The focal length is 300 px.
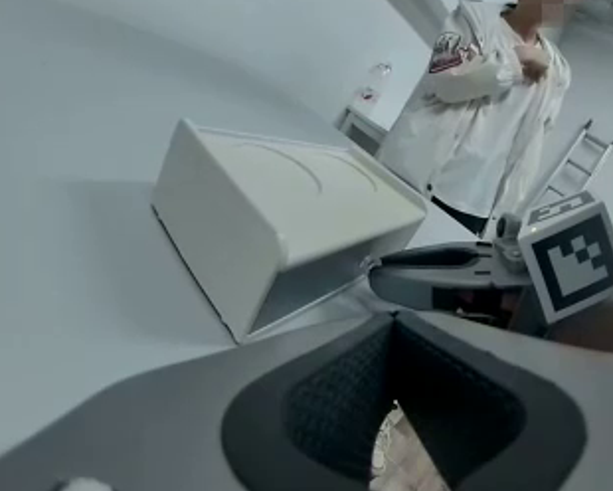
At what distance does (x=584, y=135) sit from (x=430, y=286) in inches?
140.68

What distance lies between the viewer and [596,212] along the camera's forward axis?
126mm

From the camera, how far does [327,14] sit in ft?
3.363

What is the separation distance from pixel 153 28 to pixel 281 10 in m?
0.471

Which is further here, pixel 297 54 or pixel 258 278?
pixel 297 54

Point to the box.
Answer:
(273,214)

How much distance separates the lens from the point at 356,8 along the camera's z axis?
1059mm

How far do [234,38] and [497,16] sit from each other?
2.935ft

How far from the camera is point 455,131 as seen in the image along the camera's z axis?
60.6 cm

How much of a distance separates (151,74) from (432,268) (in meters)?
0.575

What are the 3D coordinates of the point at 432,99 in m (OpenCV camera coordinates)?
(0.301, -0.360, 0.634)

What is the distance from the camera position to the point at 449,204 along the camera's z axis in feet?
2.204

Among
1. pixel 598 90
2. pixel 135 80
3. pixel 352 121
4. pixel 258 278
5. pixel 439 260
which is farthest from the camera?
pixel 598 90

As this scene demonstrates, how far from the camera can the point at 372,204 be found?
0.283m

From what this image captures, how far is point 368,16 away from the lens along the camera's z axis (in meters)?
1.114

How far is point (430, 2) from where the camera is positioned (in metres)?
1.137

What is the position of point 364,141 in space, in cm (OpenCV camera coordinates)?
(29.4, -54.8, 150.1)

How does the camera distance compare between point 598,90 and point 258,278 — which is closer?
point 258,278
